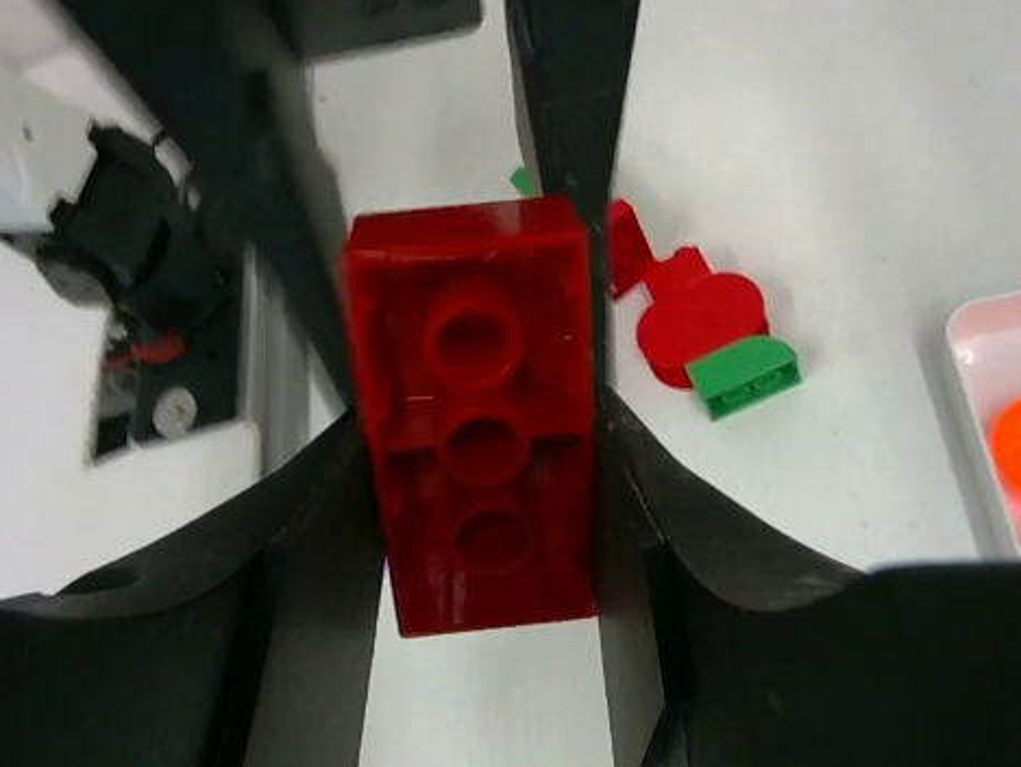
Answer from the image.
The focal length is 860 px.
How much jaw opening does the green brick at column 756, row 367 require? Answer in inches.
approx. 1.8 in
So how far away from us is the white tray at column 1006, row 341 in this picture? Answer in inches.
approx. 15.1 in
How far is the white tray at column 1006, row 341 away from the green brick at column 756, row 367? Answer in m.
approx. 0.113 m
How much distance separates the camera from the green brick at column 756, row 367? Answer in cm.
approx. 38.9 cm
